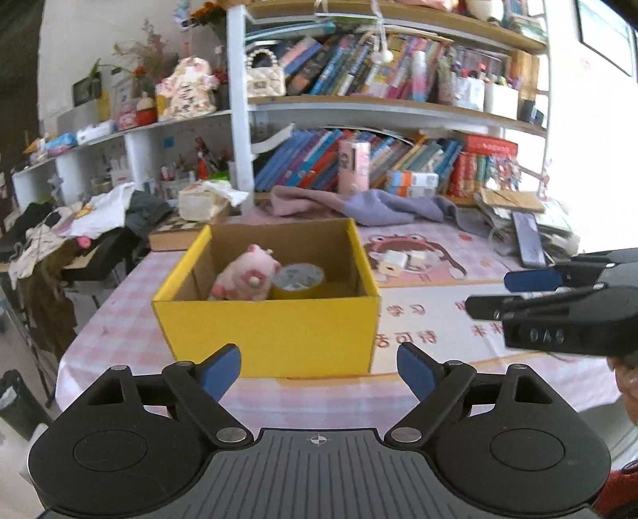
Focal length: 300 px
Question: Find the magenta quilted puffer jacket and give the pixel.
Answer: magenta quilted puffer jacket not visible

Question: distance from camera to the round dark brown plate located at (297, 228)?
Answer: not found

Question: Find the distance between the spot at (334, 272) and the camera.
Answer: 50.2 cm

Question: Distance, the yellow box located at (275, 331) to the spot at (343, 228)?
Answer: 22.9 cm

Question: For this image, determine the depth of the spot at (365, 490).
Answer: 4.4 cm

